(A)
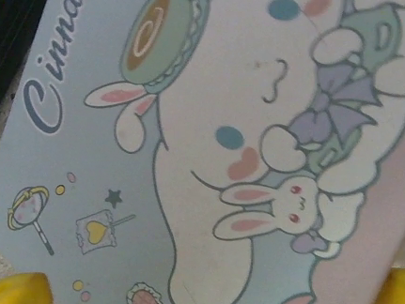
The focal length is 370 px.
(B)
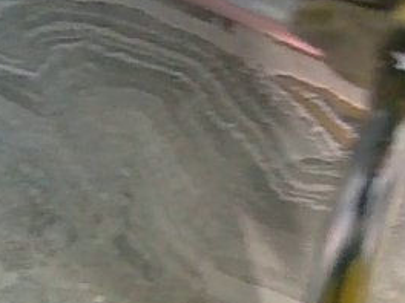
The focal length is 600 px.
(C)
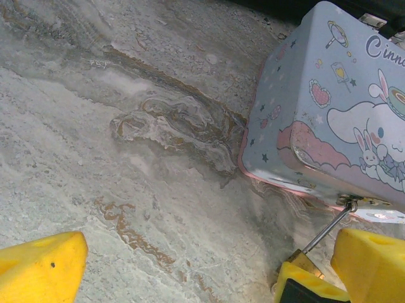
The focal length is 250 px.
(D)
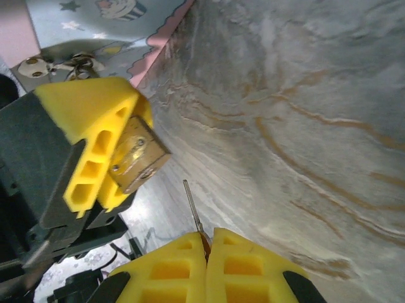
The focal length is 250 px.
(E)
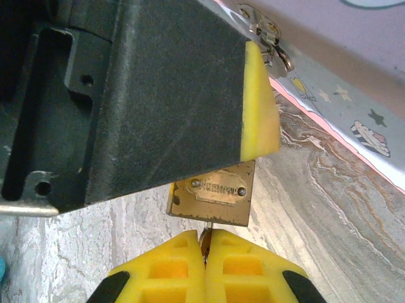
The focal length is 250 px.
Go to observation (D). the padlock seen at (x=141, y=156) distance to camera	0.114m
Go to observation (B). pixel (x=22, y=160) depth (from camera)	0.094m
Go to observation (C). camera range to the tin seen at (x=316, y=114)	0.155m
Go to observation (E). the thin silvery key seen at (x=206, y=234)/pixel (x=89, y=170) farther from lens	the thin silvery key seen at (x=206, y=234)
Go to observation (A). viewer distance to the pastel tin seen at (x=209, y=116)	0.095m
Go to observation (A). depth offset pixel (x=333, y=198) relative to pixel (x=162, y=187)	-0.022m
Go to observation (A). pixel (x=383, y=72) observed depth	0.077m
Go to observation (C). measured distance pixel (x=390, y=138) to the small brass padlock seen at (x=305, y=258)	0.111m
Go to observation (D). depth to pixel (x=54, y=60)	0.121m
